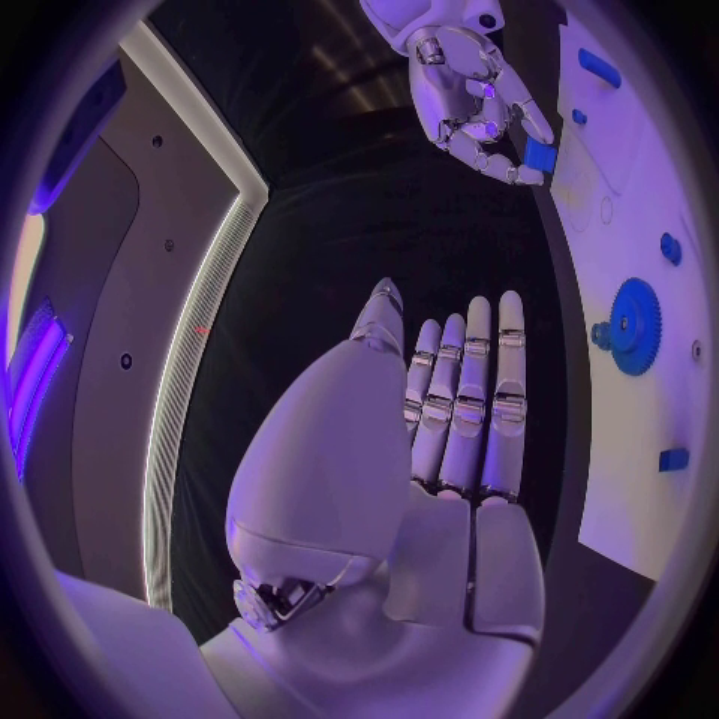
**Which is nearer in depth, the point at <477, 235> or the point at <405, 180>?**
The point at <477, 235>

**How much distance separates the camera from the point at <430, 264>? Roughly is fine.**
About 66 centimetres

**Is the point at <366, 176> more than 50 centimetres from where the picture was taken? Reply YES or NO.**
YES

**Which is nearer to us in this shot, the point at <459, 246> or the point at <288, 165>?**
The point at <459, 246>

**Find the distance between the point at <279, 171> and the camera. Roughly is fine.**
About 129 centimetres

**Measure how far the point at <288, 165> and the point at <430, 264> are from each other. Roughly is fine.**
About 138 centimetres

